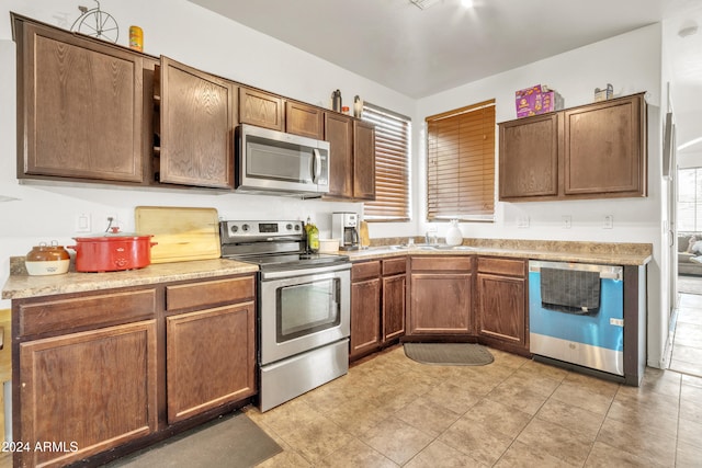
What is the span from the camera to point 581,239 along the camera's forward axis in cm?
315

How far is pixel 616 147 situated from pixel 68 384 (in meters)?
3.83

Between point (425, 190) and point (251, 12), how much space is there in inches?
106

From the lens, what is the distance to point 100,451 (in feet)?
5.39

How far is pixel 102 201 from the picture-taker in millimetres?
2129

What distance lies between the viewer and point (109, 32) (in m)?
2.16

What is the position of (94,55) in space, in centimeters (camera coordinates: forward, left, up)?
(187, 139, 97)

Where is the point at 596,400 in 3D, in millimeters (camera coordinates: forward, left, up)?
(2275, -1618, -1100)

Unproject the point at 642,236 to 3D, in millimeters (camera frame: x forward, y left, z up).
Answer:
(2850, -2407, -18)

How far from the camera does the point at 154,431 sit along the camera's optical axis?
5.91 feet

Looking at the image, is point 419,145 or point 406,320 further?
point 419,145

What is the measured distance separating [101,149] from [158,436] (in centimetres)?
159

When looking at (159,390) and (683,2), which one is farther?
(683,2)

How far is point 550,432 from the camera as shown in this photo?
1.95m

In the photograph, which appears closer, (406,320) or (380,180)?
(406,320)

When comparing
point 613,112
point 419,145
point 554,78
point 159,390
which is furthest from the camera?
point 419,145

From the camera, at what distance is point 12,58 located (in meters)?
1.86

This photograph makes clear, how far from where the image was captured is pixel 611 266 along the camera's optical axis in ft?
8.23

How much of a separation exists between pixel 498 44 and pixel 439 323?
260 cm

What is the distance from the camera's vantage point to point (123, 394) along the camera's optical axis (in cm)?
170

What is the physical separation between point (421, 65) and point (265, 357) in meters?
3.09

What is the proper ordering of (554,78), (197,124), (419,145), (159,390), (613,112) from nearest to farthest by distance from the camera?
1. (159,390)
2. (197,124)
3. (613,112)
4. (554,78)
5. (419,145)

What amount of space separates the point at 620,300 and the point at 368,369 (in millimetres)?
1929
